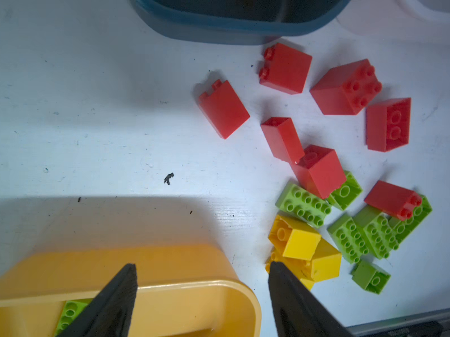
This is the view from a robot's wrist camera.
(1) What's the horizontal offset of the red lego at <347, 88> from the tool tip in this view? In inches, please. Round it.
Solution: I'd say 5 inches right.
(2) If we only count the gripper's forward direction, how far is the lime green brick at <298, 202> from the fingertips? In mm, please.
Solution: 114 millimeters in the pointing direction.
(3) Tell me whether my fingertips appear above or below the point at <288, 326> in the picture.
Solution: In the picture, the fingertips are above the point at <288, 326>.
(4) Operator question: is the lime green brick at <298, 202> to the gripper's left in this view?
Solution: No.
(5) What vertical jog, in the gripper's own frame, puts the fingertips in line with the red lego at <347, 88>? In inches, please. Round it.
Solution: It's 3 inches up.
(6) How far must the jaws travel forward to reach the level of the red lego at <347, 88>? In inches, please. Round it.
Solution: 5 inches along the approach axis.
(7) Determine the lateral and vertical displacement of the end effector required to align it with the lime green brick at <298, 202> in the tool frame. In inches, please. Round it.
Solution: You'd move 4 inches right and 2 inches down.
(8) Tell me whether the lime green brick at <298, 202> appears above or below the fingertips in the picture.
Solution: In the picture, the lime green brick at <298, 202> is above the fingertips.
